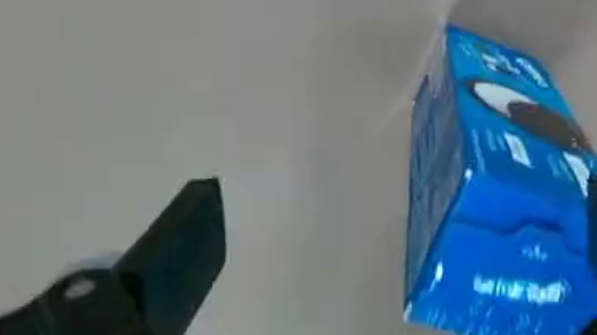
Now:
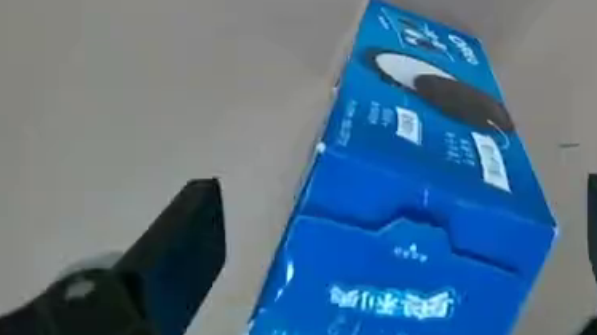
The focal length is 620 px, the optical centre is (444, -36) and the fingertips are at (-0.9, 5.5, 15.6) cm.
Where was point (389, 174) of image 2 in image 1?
[519, 192]
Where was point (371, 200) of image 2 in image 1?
[505, 212]
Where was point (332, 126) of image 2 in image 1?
[469, 153]
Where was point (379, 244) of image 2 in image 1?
[510, 245]
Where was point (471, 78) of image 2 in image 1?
[546, 100]
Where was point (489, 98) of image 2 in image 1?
[564, 118]
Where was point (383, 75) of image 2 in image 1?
[484, 103]
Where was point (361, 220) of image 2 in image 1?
[497, 227]
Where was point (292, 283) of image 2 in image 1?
[445, 275]
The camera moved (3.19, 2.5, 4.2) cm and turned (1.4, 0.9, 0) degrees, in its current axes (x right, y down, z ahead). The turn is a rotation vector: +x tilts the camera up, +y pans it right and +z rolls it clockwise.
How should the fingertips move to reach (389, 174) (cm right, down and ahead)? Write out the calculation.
Match in image 1: (519, 192)
Lens distortion: small
With the camera's turn undone = (519, 192) rotated by (-1.4, -0.9, 0) degrees = (510, 209)
Shift in x = 510 − 389 = 121 px
Pixels from centre = 510 − 444 = 66 px
Depth = (focal length × move right − pixels from centre × move ahead) ÷ shift = (620 × 3.19 − 66 × 4.2) ÷ 121 = (1977.8 − 277.2) ÷ 121 = 1700.6 ÷ 121 = 14.1 cm
Right of the camera = (x − centre x) × depth ÷ focal length = (389 − 444) × 14.1 ÷ 620 = -1.3 cm
Down from the camera = (y − centre y) × depth ÷ focal length = (174 − (-36)) × 14.1 ÷ 620 = 4.8 cm
Offset = (right, down, depth) − fingertips = (-1.3, 4.8, 14.1) − (-0.9, 5.5, 15.6) = (-0.4, -0.7, -1.5) cm
Between the fingers? yes
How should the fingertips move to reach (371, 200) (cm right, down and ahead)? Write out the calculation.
Match in image 1: (505, 212)
Lens distortion: small
With the camera's turn undone = (505, 212) rotated by (-1.4, -0.9, 0) degrees = (496, 229)
Shift in x = 496 − 371 = 125 px
Pixels from centre = 496 − 444 = 52 px
Depth = (focal length × move right − pixels from centre × move ahead) ÷ shift = (620 × 3.19 − 52 × 4.2) ÷ 125 = (1977.8 − 218.4) ÷ 125 = 1759.4 ÷ 125 = 14.1 cm
Right of the camera = (x − centre x) × depth ÷ focal length = (371 − 444) × 14.1 ÷ 620 = -1.7 cm
Down from the camera = (y − centre y) × depth ÷ focal length = (200 − (-36)) × 14.1 ÷ 620 = 5.4 cm
Offset = (right, down, depth) − fingertips = (-1.7, 5.4, 14.1) − (-0.9, 5.5, 15.6) = (-0.8, -0.1, -1.5) cm
Between the fingers? yes
